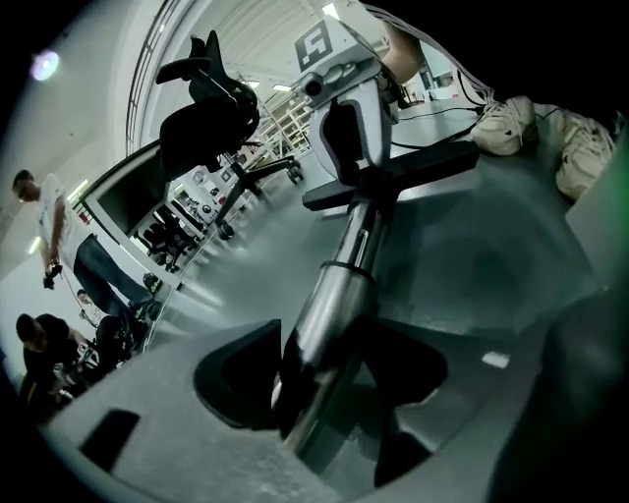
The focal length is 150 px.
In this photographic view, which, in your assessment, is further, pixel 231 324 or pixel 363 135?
pixel 231 324

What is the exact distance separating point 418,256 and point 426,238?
0.024 metres

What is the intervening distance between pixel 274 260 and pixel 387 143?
0.818ft

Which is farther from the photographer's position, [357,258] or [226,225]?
[226,225]

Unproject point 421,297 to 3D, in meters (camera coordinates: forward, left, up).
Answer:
(0.105, -0.085, -0.039)

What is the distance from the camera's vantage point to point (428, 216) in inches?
5.70

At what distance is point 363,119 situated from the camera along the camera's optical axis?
0.371ft

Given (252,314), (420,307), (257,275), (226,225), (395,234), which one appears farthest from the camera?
(226,225)

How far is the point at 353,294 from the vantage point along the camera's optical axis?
0.108 m

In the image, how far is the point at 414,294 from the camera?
11.0 centimetres

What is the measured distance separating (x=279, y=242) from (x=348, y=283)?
0.761 ft

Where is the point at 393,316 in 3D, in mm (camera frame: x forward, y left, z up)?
(109, -62, -56)

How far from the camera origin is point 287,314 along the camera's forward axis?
0.180 meters

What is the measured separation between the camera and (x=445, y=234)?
0.121 meters

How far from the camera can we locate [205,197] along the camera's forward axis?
8.008ft

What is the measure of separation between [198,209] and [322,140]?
10.091 feet

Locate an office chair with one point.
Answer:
(211, 113)

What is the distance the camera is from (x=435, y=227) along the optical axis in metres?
0.132
